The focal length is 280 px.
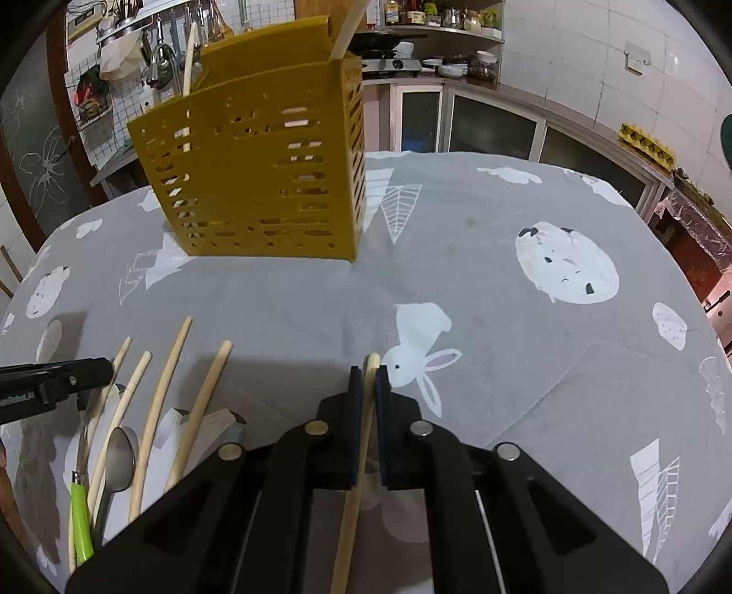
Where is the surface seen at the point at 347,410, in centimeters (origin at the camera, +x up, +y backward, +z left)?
(-3.7, -9.0, 0.7)

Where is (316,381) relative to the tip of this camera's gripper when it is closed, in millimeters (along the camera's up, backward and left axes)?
(-4, -5, 26)

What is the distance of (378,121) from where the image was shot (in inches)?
42.65

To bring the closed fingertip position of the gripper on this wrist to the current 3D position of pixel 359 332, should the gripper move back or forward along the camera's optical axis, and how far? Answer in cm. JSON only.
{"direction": "forward", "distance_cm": 2.2}

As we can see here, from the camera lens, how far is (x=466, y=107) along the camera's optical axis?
1029mm

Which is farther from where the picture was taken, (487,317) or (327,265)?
(327,265)

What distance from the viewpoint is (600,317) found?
149 millimetres

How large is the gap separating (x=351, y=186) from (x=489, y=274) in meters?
0.105

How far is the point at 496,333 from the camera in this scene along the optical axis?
0.147m

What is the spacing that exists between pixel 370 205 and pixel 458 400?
0.168 m

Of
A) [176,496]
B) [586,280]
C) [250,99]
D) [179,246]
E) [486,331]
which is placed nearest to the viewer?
[176,496]

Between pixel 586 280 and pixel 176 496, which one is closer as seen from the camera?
pixel 176 496

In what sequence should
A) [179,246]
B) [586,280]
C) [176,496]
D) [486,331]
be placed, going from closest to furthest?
1. [176,496]
2. [486,331]
3. [586,280]
4. [179,246]

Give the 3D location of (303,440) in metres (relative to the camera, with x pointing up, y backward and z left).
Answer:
(-0.041, -0.073, 0.018)

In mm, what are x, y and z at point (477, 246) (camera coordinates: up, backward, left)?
(39, -191, -80)

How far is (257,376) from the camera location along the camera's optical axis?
13.6 cm

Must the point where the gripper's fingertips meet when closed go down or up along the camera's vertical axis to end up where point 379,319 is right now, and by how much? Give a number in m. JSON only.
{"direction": "up", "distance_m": 0.026}

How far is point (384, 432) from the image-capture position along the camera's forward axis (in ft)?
0.265

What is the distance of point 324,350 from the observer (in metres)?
0.146

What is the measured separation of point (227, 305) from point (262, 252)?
0.049 m

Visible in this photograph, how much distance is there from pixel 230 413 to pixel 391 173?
0.244 meters

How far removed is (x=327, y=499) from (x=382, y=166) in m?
0.280

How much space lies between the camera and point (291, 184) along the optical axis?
0.492ft

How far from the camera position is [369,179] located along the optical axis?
25.0cm

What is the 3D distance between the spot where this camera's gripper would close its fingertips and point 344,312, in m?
0.045

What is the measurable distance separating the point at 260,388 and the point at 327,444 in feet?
0.231

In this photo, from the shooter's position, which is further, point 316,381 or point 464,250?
point 464,250
